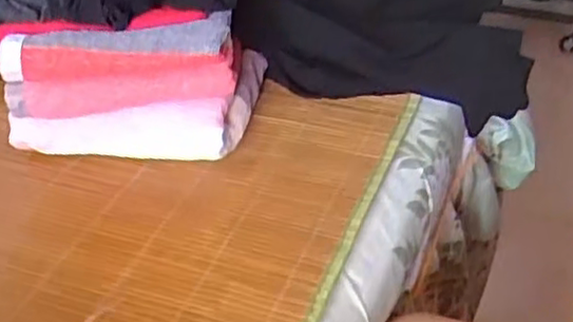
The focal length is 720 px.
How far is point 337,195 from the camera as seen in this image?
0.587m

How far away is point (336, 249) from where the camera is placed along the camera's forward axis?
1.757ft

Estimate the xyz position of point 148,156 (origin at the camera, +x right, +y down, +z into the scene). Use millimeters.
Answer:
(-121, -4, 625)

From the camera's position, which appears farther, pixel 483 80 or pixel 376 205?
pixel 483 80

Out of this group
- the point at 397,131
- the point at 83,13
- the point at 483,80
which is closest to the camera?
the point at 83,13

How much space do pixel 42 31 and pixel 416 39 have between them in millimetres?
357

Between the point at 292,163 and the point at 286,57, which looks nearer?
the point at 292,163

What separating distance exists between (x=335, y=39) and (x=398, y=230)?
215mm

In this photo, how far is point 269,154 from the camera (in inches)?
24.91

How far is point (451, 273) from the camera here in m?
0.766

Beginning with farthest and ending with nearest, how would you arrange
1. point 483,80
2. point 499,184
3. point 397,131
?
point 499,184
point 483,80
point 397,131

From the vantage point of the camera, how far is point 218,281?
0.526 metres

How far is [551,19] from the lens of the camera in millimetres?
1759

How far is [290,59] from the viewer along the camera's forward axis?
0.687m

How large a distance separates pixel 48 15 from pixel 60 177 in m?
0.140

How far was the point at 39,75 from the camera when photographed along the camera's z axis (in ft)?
1.904

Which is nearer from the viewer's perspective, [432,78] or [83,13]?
[83,13]

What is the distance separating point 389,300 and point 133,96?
265mm

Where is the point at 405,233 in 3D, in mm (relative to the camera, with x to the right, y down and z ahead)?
(97, 59, 590)

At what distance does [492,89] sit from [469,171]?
10.8 cm

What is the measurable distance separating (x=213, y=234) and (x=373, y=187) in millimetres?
137

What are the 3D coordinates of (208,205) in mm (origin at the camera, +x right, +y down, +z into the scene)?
(-63, 35, 581)

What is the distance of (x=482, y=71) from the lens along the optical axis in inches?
27.88
